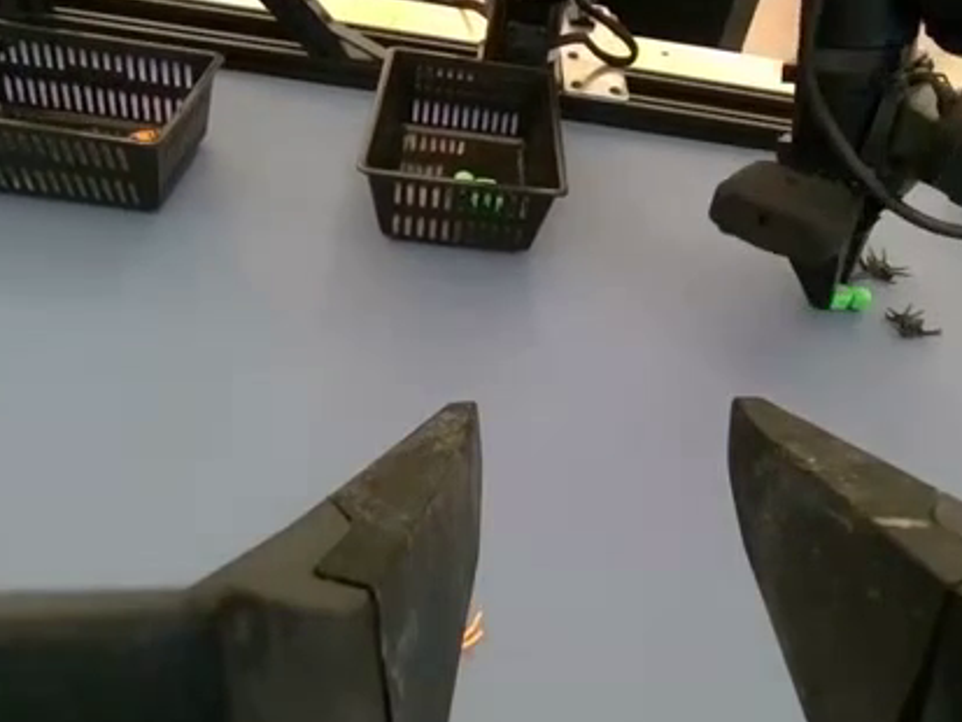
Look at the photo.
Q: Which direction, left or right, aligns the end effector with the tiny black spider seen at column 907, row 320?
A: right
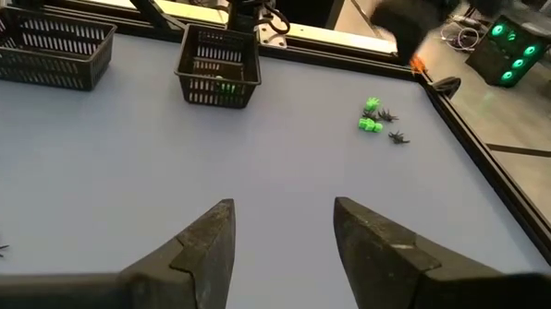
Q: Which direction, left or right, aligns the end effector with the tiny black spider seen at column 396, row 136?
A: right
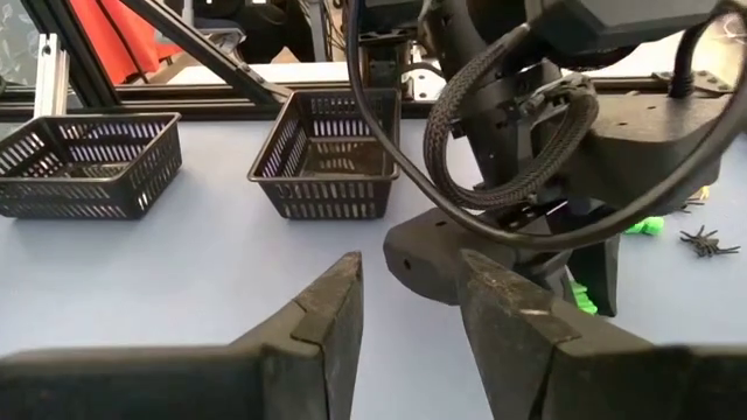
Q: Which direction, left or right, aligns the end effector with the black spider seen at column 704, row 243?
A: right
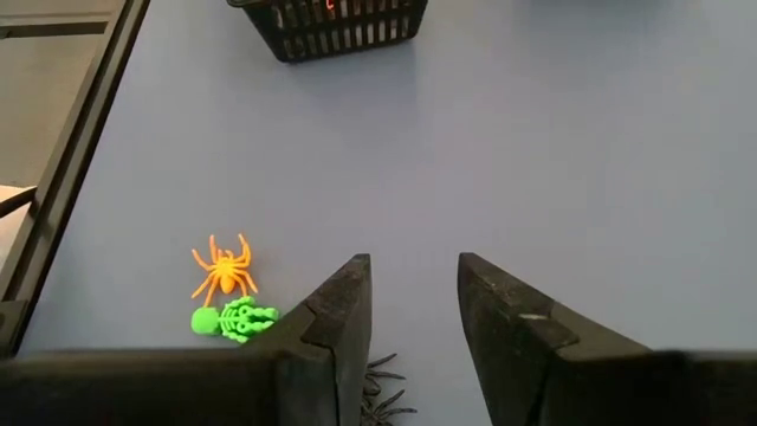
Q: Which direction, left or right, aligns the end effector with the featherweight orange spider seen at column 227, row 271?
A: left
